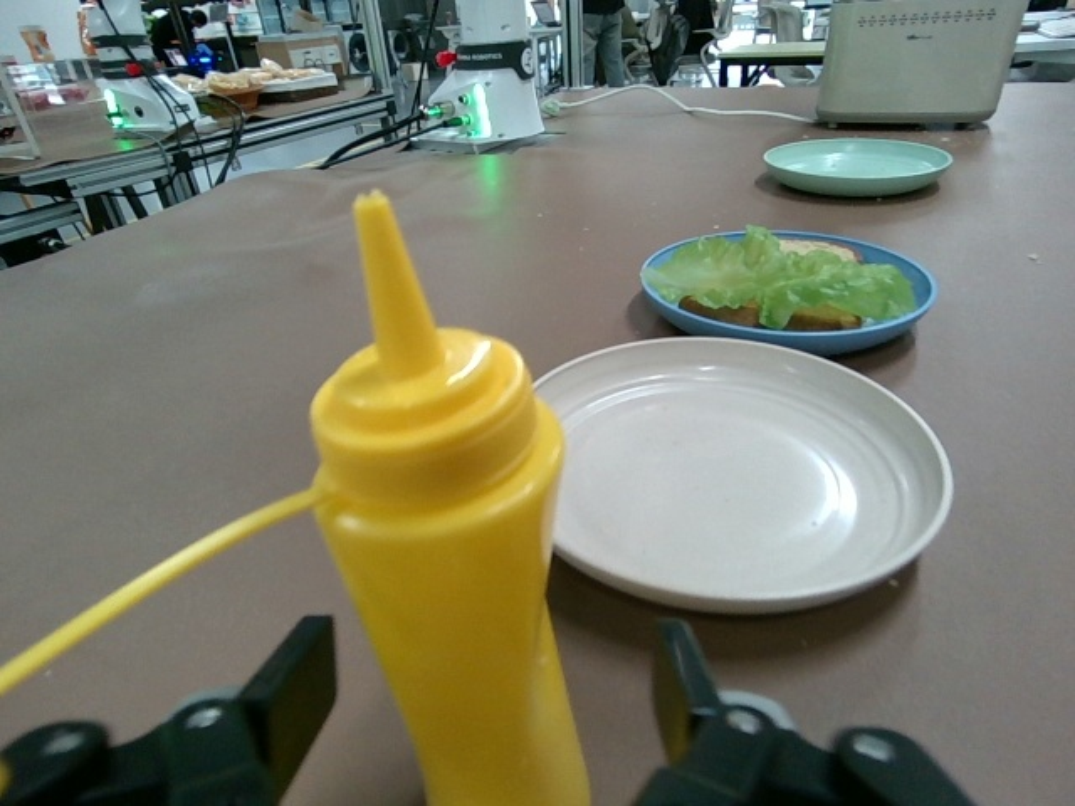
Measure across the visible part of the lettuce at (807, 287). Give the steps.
Real size ≈ 15.6 cm
Edges: (673, 254), (909, 313)
Apparent size = √((909 - 673)² + (313 - 254)²) = 243 px
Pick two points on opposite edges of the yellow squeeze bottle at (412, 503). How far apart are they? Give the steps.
Real size ≈ 4.5 cm
Edges: (316, 511), (554, 493)
Apparent size = √((554 - 316)² + (511 - 493)²) = 239 px
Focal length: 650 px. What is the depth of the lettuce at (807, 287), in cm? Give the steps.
Distance = focal length · real size / apparent size = 650 · 15.6 / 243 = 41.7 cm
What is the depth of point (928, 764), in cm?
9.7
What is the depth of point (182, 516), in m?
0.314
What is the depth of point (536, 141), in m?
1.059
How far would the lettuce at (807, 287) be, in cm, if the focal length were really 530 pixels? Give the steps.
Distance = focal length · real size / apparent size = 530 · 15.6 / 243 = 34.0 cm
